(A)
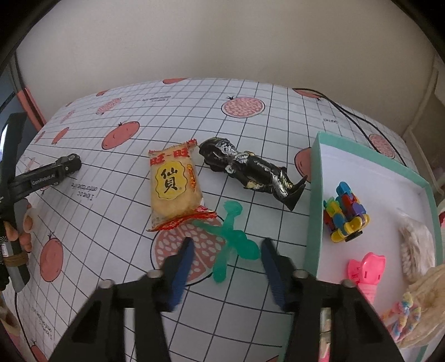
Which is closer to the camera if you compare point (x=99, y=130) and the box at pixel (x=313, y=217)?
Looks like the box at pixel (x=313, y=217).
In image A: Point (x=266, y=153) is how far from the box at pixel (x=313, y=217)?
Around 0.090 m.
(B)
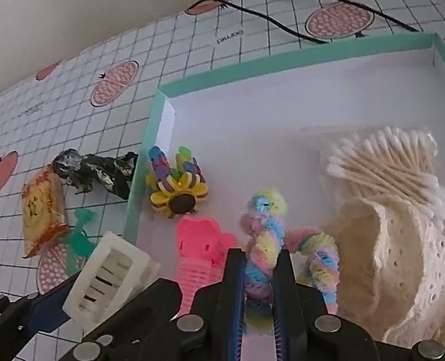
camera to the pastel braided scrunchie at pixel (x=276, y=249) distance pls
Its depth is about 0.117 m.
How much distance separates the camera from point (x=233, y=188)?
Depth: 0.230 m.
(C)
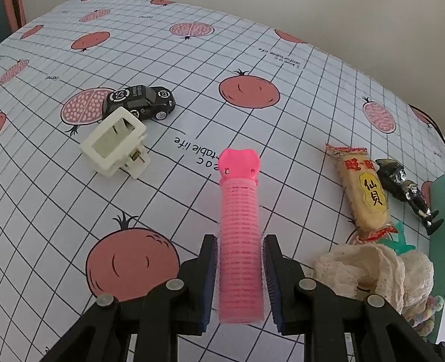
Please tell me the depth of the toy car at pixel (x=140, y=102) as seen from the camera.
The toy car at pixel (x=140, y=102) sits about 0.191 m away.
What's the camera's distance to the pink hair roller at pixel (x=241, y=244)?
Maybe 0.110 m.
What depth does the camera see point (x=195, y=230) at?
Roughly 0.167 m from the viewpoint.
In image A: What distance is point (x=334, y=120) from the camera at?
About 0.226 m from the camera.
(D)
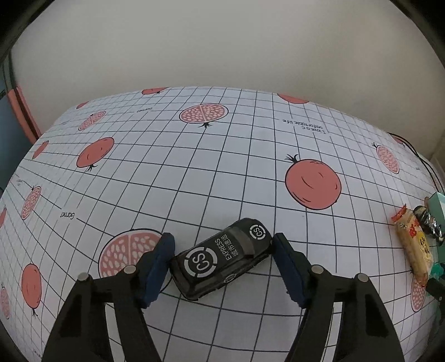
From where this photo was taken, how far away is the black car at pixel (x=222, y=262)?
Around 0.091 m.
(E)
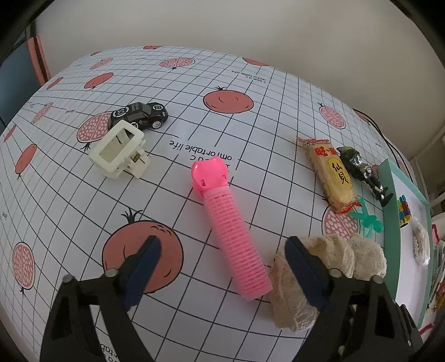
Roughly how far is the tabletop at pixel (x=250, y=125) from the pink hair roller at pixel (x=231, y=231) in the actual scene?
0.140 m or so.
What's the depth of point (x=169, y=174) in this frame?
Around 0.155 m.
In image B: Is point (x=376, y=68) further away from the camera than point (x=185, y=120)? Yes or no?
No.
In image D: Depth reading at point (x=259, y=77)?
0.324 m, roughly.
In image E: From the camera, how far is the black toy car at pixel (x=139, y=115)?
It's 0.155 m away.
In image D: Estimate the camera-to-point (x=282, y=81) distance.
0.319 m or so.
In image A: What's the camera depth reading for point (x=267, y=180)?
The depth is 0.135 m.
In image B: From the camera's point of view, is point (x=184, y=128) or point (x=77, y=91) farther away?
Point (x=77, y=91) is the more distant one.
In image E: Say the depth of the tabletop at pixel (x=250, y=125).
I'd estimate 0.197 m.
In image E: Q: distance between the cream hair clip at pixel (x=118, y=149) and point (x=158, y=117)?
Roughly 0.058 m in a straight line.
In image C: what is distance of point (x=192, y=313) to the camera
The camera is 0.067 m from point (x=192, y=313).
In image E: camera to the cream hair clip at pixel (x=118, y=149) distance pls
Estimated at 0.140 m.
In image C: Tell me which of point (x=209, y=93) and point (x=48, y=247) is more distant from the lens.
Point (x=209, y=93) lies farther out.
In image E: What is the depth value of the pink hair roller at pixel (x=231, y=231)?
Estimated at 0.113 m.
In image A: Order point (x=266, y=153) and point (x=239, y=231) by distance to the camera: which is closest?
Point (x=239, y=231), by the look of it.
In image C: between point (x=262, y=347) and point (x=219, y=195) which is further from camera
Point (x=219, y=195), I'd say.
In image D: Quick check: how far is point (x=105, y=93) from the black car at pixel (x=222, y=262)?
It's about 0.603 m.
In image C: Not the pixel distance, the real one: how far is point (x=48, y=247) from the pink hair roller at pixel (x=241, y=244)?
Close to 0.156 m.
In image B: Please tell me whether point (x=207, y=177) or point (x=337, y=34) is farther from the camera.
Point (x=337, y=34), I'd say.
